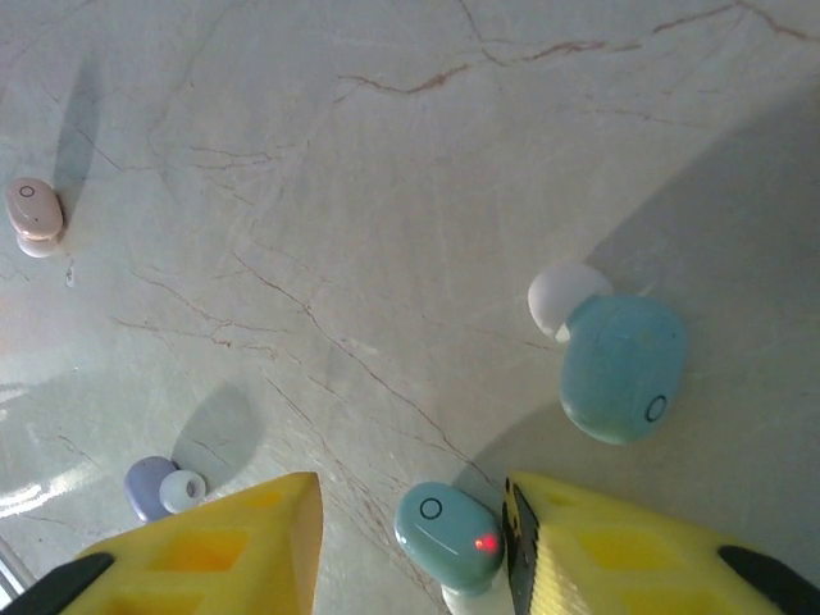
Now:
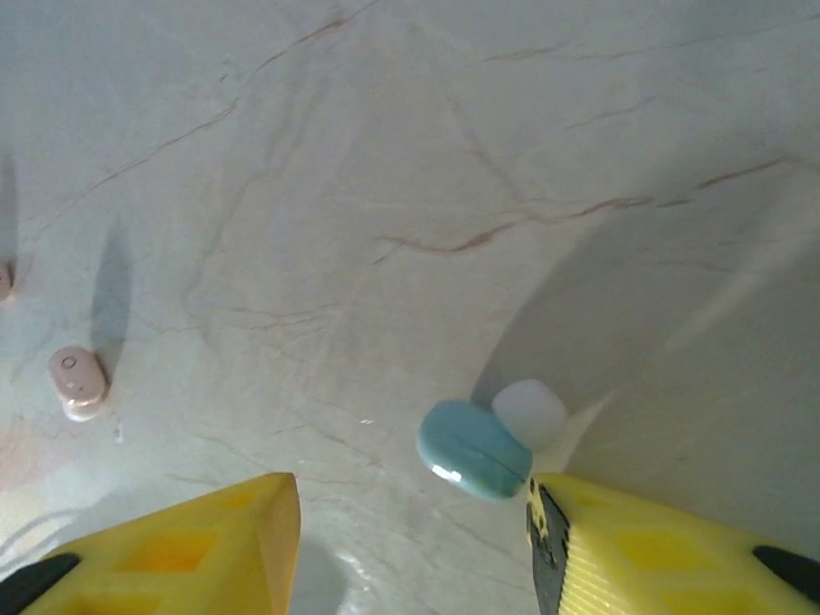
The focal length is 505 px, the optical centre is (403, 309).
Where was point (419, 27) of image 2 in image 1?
out of view
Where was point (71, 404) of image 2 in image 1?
[24, 236]
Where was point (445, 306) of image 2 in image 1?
[393, 150]
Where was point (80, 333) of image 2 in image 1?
[44, 170]
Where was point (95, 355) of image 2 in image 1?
[56, 193]
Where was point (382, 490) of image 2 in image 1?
[308, 337]
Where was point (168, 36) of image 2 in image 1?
out of view
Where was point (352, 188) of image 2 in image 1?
[324, 22]
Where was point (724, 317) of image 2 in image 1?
[650, 169]
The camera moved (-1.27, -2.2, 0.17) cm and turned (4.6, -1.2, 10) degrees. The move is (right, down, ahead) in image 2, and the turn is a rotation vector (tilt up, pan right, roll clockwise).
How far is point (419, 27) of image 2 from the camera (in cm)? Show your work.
Match in image 1: out of view, so can't triangulate
Depth ~ 9.2 cm
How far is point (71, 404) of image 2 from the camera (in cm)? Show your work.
Match in image 1: (24, 236)
Lens distortion: small
Without the rotation = (24, 236) rotated by (-4.6, 1.2, -10) degrees = (38, 342)
Parallax in y = 342 - 404 = -62 px
Pixels from centre = 342 - 309 = 33 px
Depth = (focal length * move down - pixels from centre * move ahead) / parallax = (505 * (-2.2) - 33 * 0.17) / (-62) = (-1111 - 5.61) / (-62) = -1116.61 / (-62) = 18.0 cm
